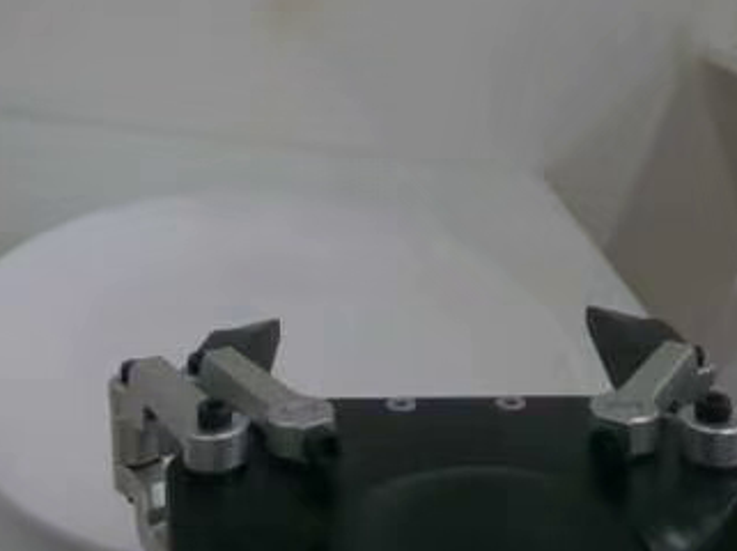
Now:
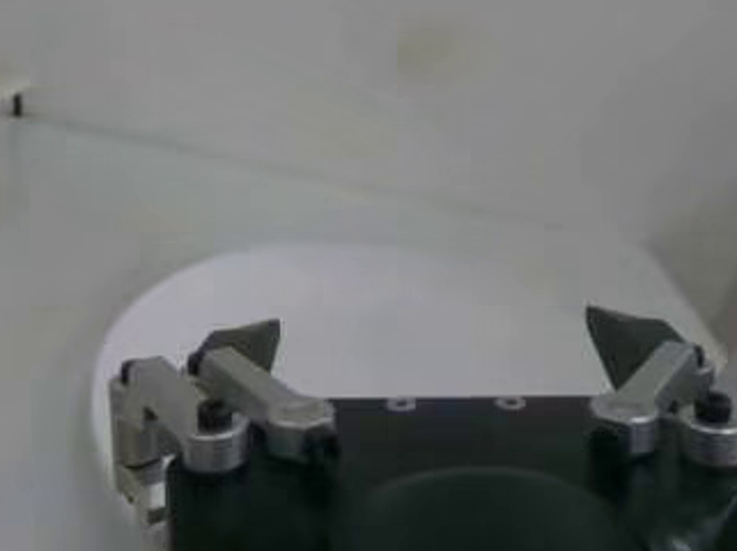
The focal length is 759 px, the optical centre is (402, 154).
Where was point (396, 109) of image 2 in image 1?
[277, 57]
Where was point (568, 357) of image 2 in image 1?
[451, 280]
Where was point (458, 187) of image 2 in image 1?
[348, 131]
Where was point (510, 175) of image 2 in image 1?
[399, 115]
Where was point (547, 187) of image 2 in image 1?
[437, 123]
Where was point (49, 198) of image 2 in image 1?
out of view
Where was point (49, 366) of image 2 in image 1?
out of view
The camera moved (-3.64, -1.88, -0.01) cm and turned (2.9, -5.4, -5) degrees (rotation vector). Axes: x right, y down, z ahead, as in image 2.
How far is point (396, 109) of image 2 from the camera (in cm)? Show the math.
Same point in image 1: (277, 57)
Lens distortion: small
With the camera's turn undone = (277, 57) rotated by (-2.9, 5.4, 5) degrees = (357, 89)
Disparity in x = 357 − 396 = -39 px
Pixels from centre = 357 − 402 = -45 px
Depth = (focal length × move right − pixels from centre × move ahead) ÷ disparity = (759 × (-3.64) − (-45) × (-0.01)) ÷ (-39) = (-2762.76 − 0.45) ÷ (-39) = -2763.21 ÷ (-39) = 70.9 cm
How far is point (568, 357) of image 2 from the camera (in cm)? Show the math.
Same point in image 1: (451, 280)
Lens distortion: small
With the camera's turn undone = (451, 280) rotated by (-2.9, 5.4, 5) degrees = (511, 328)
Disparity in x = 511 − 568 = -57 px
Pixels from centre = 511 − 402 = 109 px
Depth = (focal length × move right − pixels from centre × move ahead) ÷ disparity = (759 × (-3.64) − 109 × (-0.01)) ÷ (-57) = (-2762.76 − (-1.09)) ÷ (-57) = -2761.67 ÷ (-57) = 48.5 cm
